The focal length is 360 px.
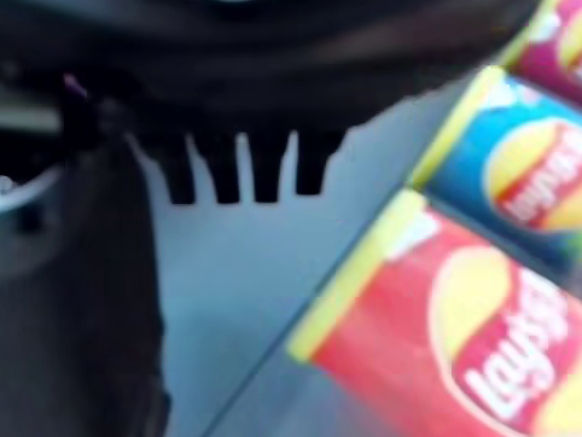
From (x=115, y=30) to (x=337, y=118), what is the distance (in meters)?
0.039

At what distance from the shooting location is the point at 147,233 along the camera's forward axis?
0.256 ft

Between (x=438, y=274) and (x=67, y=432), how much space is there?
109 mm

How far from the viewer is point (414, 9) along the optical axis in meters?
0.046

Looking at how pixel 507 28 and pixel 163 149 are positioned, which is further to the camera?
pixel 163 149

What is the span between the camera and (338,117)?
0.220 feet

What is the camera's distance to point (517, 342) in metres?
0.117

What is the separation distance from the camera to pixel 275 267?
0.947 feet

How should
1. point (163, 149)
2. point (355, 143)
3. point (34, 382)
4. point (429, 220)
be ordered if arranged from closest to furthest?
point (34, 382) → point (163, 149) → point (429, 220) → point (355, 143)

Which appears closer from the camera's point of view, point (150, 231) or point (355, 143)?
point (150, 231)

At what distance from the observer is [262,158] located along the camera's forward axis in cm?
10.6

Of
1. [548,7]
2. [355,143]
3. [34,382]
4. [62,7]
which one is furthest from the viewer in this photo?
[355,143]

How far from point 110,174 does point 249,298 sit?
0.228 meters

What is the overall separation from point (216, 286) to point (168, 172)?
0.631 feet

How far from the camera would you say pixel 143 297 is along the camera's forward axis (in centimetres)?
7.9

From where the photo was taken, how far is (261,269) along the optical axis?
287 millimetres

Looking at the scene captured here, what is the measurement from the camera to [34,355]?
5.9 cm

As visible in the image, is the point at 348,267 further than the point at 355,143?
No

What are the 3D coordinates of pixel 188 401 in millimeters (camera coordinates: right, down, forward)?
(-71, 127, 250)

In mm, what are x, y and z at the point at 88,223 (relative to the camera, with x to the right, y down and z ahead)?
(-34, 1, 58)

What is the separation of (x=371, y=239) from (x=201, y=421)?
0.648 feet

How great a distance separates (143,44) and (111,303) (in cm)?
4.8

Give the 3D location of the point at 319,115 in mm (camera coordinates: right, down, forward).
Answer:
(5, -18, 65)
